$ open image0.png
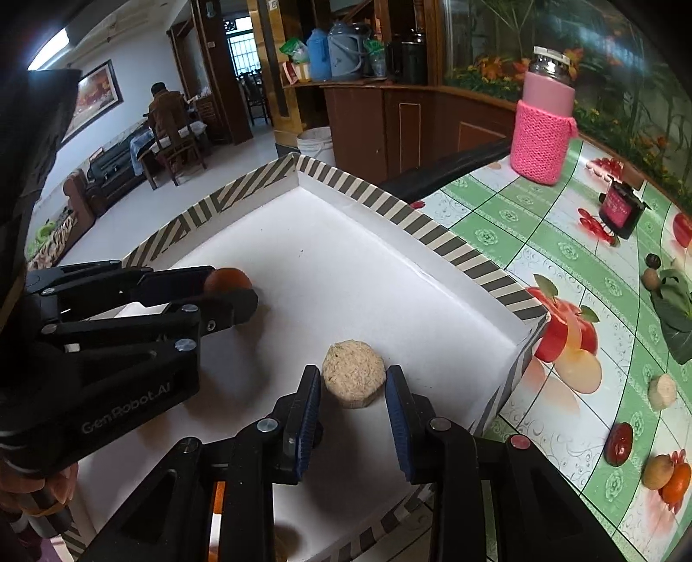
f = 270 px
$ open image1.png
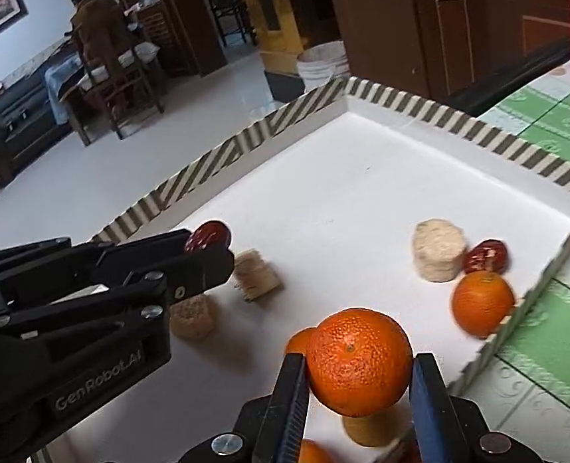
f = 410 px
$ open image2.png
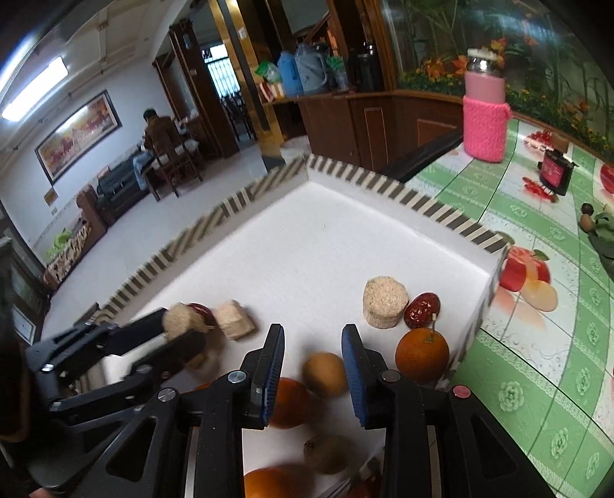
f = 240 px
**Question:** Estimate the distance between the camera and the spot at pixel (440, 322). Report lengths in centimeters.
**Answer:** about 14.0 cm

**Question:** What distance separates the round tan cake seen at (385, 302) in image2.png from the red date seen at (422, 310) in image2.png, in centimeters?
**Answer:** about 2.5 cm

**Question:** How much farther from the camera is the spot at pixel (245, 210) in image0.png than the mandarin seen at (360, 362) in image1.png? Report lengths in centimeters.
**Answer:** 9.8 cm

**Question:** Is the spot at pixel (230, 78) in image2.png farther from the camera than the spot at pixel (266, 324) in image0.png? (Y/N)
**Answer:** Y

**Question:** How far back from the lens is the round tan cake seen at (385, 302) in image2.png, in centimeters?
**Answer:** about 14.0 cm

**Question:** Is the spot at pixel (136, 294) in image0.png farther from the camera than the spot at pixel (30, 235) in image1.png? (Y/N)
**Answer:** N

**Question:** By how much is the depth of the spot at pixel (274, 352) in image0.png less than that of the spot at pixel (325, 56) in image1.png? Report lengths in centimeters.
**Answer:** 166.5 cm

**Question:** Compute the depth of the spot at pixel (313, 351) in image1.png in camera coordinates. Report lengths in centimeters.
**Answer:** about 11.6 cm

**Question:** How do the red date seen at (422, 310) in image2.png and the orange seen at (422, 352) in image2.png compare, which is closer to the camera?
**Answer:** the orange

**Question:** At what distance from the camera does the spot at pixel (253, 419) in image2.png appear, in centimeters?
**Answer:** about 6.5 cm

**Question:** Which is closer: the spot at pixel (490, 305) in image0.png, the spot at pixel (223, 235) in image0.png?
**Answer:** the spot at pixel (490, 305) in image0.png

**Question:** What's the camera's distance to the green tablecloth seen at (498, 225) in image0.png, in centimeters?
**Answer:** about 20.7 cm

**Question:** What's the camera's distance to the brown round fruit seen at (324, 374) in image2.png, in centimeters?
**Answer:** about 12.0 cm

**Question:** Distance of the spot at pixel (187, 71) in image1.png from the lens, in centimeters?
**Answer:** about 356.3 cm

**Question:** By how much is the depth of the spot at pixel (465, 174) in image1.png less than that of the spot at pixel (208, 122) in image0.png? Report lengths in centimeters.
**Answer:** 232.8 cm

